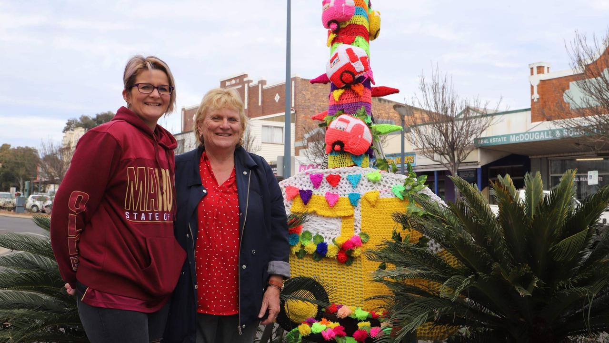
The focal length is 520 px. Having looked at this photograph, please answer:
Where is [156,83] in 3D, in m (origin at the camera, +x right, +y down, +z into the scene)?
(-0.64, -0.38, 2.25)

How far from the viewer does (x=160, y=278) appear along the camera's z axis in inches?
82.4

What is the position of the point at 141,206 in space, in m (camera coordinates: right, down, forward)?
(-0.65, 0.14, 2.09)

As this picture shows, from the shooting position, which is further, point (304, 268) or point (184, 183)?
point (304, 268)

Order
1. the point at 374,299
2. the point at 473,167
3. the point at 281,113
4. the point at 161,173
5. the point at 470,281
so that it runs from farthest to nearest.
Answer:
the point at 281,113
the point at 473,167
the point at 374,299
the point at 470,281
the point at 161,173

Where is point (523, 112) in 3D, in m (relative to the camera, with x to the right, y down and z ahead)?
(8.40, -2.26, 20.09)

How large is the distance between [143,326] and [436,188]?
2300cm

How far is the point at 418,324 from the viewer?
10.4 ft

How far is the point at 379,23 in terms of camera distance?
15.7ft

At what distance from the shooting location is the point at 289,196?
4215 mm

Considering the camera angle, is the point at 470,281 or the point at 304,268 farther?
the point at 304,268

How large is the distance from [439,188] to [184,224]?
78.7 ft

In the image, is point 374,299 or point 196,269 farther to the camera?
point 374,299

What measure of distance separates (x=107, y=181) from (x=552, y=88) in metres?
20.4

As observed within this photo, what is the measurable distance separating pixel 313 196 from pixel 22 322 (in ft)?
7.14

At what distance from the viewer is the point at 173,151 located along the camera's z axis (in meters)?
2.46

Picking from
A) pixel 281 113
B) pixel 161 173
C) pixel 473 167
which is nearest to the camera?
pixel 161 173

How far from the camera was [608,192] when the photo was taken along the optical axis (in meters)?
3.46

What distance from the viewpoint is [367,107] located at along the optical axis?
4570 millimetres

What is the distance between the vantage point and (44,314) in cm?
326

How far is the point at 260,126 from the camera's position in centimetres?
3688

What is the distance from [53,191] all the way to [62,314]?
5394cm

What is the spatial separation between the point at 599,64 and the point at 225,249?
15.5 meters
